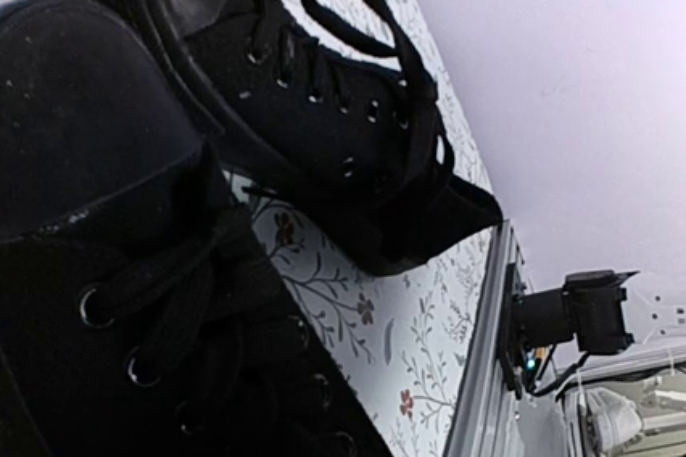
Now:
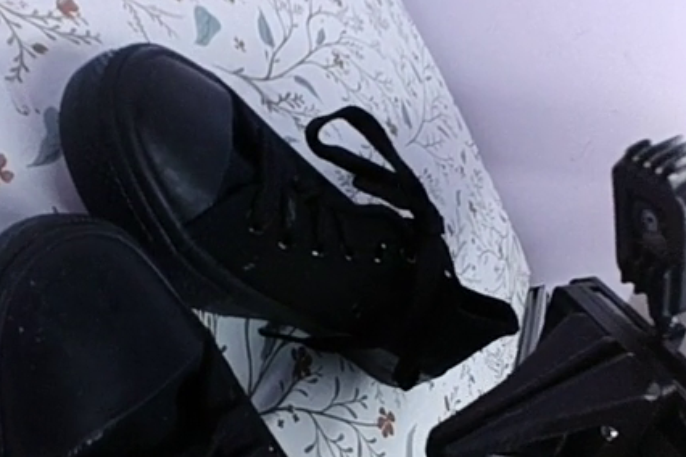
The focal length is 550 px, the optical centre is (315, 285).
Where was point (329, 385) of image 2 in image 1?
[311, 259]
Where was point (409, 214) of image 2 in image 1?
[403, 82]
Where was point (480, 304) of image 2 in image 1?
[468, 189]
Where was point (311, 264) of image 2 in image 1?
[306, 109]
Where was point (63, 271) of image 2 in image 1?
[62, 35]
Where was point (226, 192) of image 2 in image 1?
[227, 14]
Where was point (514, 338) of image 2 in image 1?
[482, 261]
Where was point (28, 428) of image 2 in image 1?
[2, 194]
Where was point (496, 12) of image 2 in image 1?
out of view
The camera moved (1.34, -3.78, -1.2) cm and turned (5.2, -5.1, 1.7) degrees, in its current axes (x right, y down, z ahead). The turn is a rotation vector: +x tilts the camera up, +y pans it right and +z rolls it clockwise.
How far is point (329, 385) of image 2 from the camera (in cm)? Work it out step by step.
Same point in image 1: (311, 259)
Lens distortion: small
With the camera's turn undone = (311, 259) rotated by (-5.2, 5.1, -1.7) degrees = (360, 308)
Parallax in y = 308 - 385 = -77 px
Pixels from centre = 308 - 285 = 23 px
Depth = (focal length · move down - pixels from centre · move ahead) / parallax = (550 · (-3.78) - 23 · (-1.2)) / (-77) = (-2079 - (-27.6)) / (-77) = -2051.4 / (-77) = 26.6 cm
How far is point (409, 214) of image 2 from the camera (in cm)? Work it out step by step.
Same point in image 1: (403, 82)
Lens distortion: too large to triangulate
Depth by eye ≈ 24.5 cm
